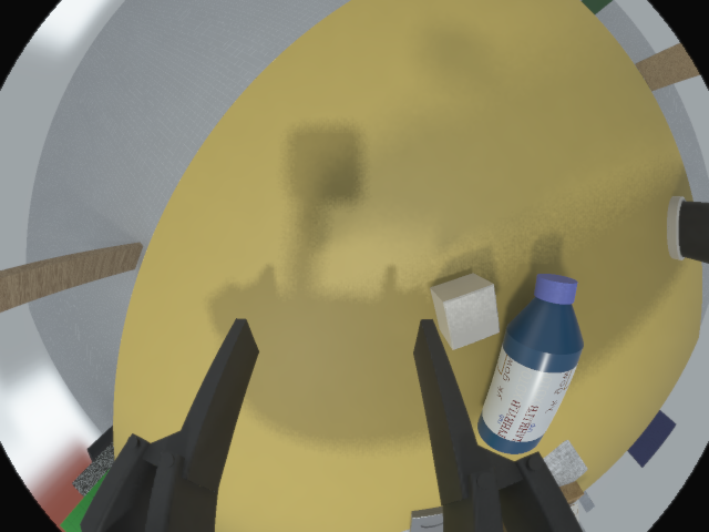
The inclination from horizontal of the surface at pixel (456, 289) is 90 degrees.
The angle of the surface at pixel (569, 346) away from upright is 55 degrees.
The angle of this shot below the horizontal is 79 degrees.
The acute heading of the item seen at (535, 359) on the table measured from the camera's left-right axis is 89 degrees.
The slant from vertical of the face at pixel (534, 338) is 25 degrees.
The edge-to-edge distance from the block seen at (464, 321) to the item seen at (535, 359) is 0.013 meters.
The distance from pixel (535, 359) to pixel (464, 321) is 0.053 meters.
